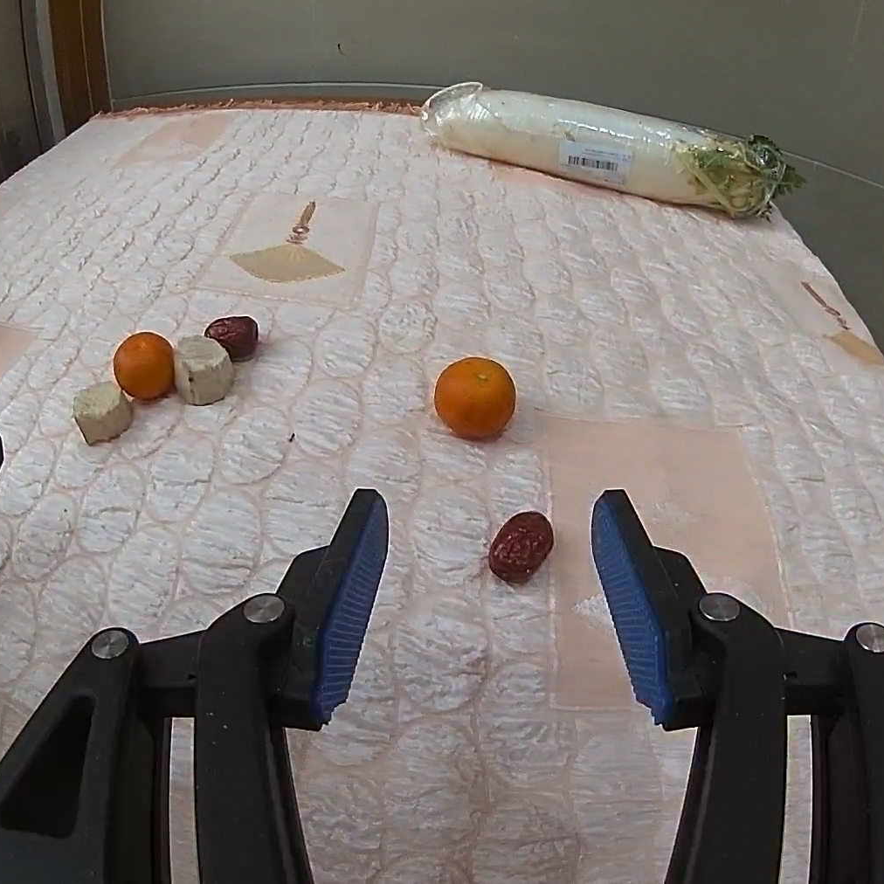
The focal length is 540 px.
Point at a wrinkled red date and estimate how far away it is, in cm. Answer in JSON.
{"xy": [522, 542], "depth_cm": 18.2}
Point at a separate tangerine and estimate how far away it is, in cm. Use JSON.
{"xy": [474, 393], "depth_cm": 22.0}
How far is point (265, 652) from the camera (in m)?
0.065
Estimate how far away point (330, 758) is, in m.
0.129
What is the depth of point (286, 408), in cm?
23.3
